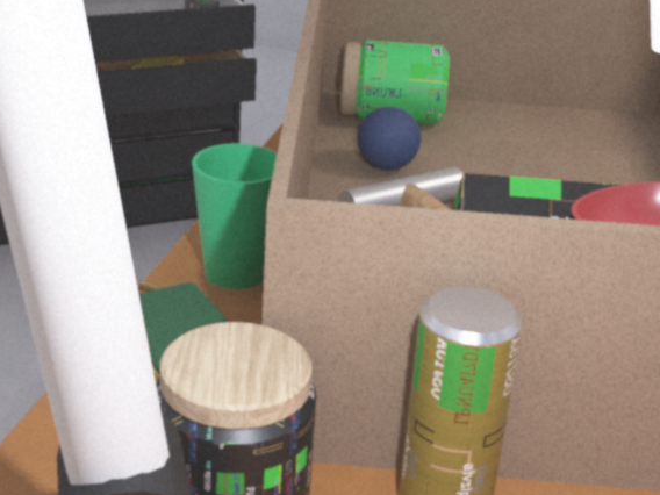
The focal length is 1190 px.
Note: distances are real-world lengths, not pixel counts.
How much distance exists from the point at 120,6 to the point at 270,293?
6.639 ft

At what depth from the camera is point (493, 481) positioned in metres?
0.655

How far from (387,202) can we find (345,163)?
0.113 m

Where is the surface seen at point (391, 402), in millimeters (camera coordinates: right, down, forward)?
(35, 89, 688)

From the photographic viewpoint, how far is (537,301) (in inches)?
25.62

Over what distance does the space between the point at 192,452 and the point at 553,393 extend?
0.692ft

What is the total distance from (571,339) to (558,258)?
0.173 feet

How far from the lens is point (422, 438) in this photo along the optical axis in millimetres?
637

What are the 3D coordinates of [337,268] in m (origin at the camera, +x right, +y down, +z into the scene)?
(0.004, 0.012, 0.646)

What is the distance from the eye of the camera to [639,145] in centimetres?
115.0

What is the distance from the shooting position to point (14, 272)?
2.473 meters

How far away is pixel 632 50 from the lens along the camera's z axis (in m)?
1.192

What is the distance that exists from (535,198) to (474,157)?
0.882 ft

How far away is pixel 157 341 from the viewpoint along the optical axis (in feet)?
2.495

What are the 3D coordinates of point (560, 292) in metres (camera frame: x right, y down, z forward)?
(0.125, 0.024, 0.647)

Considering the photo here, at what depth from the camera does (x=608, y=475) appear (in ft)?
2.317

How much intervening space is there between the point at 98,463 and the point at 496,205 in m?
0.420

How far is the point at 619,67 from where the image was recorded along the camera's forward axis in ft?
3.941
